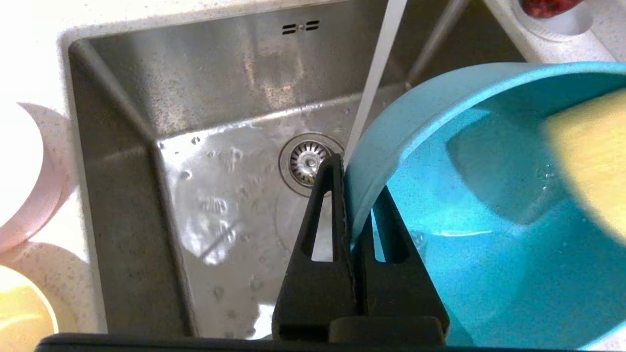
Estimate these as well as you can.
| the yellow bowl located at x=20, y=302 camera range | 216 mm |
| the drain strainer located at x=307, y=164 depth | 519 mm |
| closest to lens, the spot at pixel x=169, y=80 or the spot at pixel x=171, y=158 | the spot at pixel x=169, y=80 |
